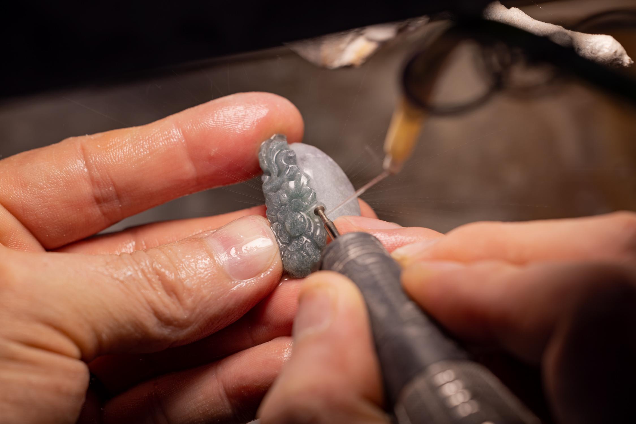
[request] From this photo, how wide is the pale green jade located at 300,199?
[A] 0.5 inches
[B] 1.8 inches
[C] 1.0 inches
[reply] [C]
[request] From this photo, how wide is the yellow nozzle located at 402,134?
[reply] 0.3 inches
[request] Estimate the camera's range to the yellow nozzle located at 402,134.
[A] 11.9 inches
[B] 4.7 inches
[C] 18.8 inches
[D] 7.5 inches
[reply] [B]
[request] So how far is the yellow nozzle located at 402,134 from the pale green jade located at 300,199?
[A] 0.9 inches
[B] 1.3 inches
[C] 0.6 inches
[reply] [B]
